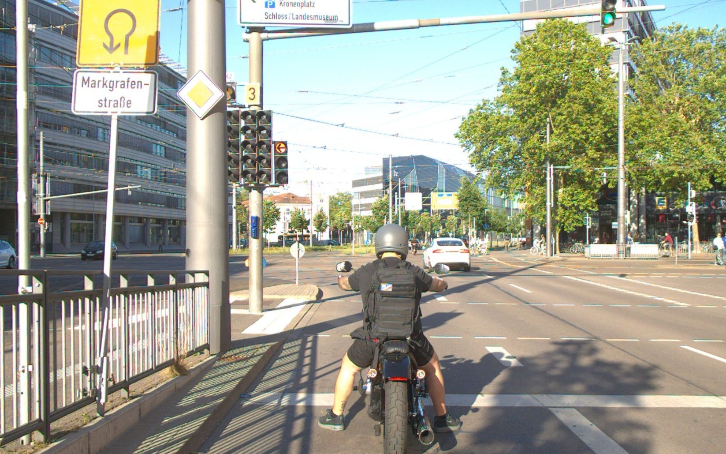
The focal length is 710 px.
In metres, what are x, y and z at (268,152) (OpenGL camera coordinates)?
(-1.82, 1.36, -13.79)

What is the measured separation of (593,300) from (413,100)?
28.8ft

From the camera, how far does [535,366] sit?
8537mm

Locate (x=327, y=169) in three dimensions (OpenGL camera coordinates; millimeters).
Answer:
(-2164, 3390, -44171)

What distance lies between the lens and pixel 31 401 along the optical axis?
4065mm

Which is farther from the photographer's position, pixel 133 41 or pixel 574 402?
pixel 574 402

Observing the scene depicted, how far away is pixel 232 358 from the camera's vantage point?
322 inches

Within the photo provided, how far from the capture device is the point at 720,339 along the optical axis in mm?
10937

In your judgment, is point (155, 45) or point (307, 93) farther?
point (307, 93)

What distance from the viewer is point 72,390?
4648 millimetres

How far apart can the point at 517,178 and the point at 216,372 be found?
59722mm

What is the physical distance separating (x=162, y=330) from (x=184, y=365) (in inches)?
19.6

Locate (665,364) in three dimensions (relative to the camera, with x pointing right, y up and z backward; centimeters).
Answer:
(379, -164, -878)

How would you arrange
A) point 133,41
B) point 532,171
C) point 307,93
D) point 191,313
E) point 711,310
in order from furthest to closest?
1. point 532,171
2. point 307,93
3. point 711,310
4. point 191,313
5. point 133,41

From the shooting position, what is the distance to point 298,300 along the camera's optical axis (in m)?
16.8

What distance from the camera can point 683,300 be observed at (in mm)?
18003

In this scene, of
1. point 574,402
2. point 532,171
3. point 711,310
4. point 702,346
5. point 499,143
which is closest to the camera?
point 574,402

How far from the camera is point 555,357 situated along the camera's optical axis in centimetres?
919

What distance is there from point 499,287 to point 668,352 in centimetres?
1194

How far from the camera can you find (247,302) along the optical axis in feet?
52.2

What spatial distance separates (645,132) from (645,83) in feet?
21.8

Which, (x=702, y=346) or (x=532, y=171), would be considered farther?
(x=532, y=171)

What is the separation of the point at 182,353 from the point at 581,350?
5539mm
